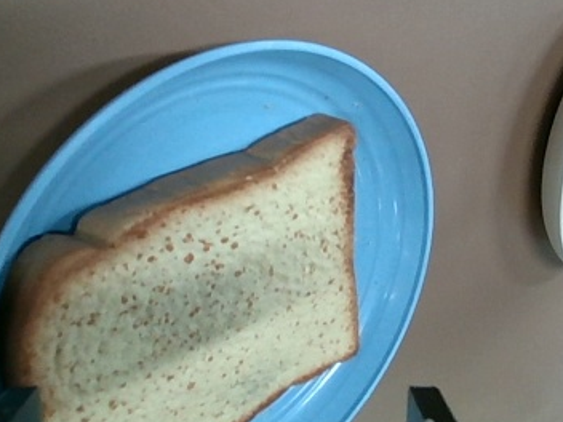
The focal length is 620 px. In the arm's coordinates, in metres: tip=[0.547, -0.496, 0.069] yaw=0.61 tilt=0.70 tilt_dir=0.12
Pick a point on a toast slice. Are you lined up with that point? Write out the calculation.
Toast slice: at (199, 294)
Where the gripper would land, going straight down: (140, 308)
Offset right in the image ≈ 0.022 m
Offset up in the image ≈ -0.005 m (as if seen from straight overhead; perspective puts the point's pixel above the landing spot)
Image right, in the arm's axes = (cos(yaw), sin(yaw)) = (cos(0.61), sin(0.61)) = (0.820, 0.573)
Image up, in the arm's axes = (-sin(yaw), cos(yaw)) = (-0.573, 0.820)
Move = offset right · image right + offset up · image up = 0.022 · (0.820, 0.573) + (-0.005) · (-0.573, 0.820) = (0.021, 0.009) m
Target = tip + move = (0.547, -0.496) + (0.021, 0.009) = (0.568, -0.487) m
Length of the move = √(0.021² + 0.009²) = 0.023 m
Lined up (within 0.02 m)? 0.023 ≥ 0.02, so no
